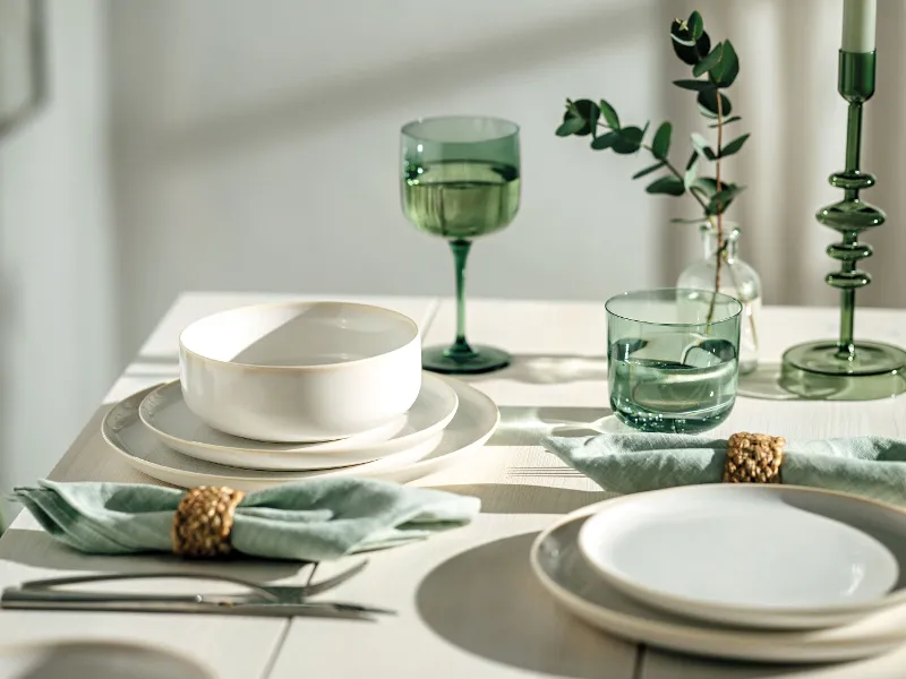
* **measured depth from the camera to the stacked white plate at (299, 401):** 1.26 m
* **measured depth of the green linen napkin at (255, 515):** 1.20 m
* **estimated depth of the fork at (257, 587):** 1.15 m
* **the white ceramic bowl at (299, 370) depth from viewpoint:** 1.25 m
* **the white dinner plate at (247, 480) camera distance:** 1.26 m
